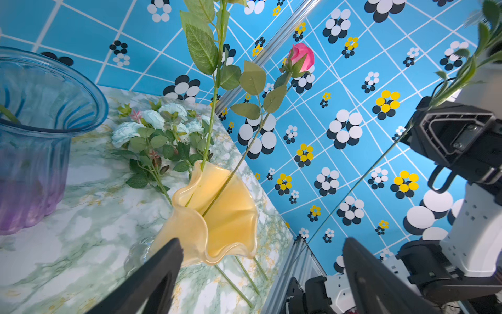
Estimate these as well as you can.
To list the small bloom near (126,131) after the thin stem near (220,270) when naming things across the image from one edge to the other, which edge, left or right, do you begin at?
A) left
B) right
B
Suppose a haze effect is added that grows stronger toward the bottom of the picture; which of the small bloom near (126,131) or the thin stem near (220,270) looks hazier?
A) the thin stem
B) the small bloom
A
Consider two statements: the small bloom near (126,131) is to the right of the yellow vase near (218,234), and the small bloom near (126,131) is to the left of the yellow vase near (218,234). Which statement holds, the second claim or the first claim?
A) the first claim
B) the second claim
B
